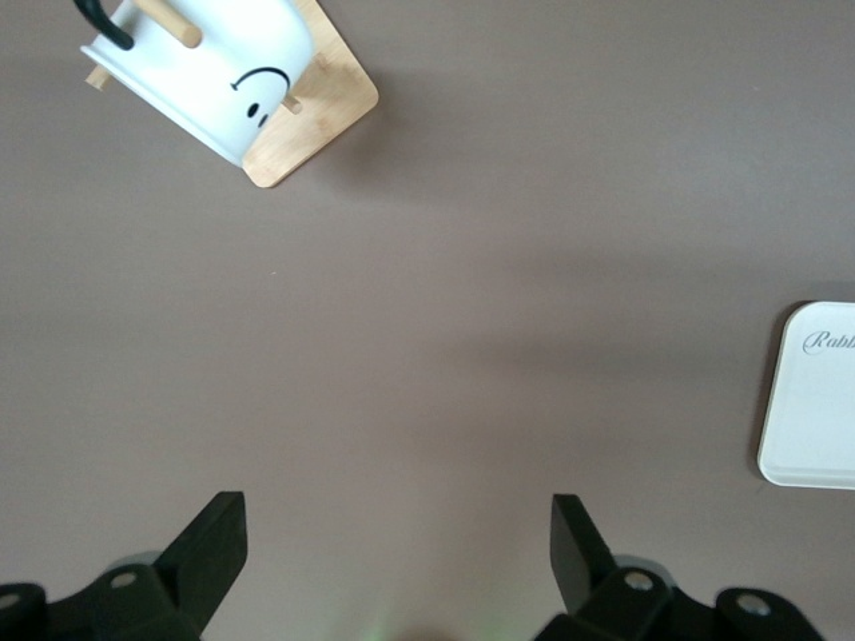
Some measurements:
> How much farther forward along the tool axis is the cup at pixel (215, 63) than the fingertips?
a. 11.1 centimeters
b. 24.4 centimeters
a
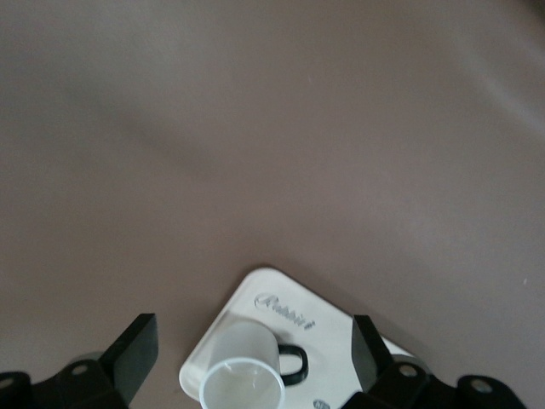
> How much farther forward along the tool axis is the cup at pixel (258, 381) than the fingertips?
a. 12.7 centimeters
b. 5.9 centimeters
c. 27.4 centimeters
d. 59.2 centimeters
c
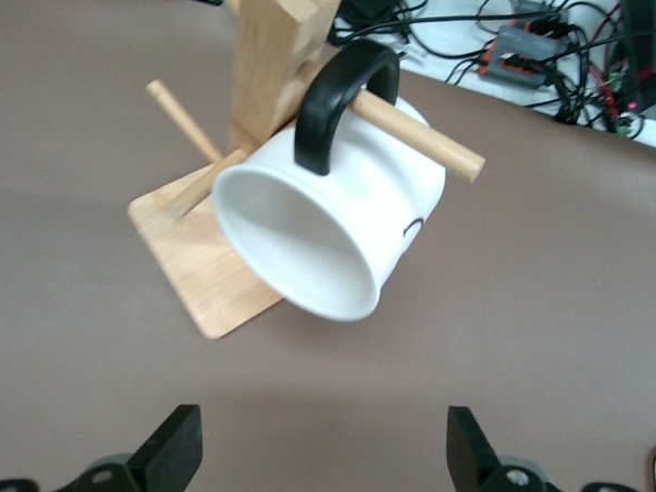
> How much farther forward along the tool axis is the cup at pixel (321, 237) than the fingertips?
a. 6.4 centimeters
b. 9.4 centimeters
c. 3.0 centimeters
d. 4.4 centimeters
a
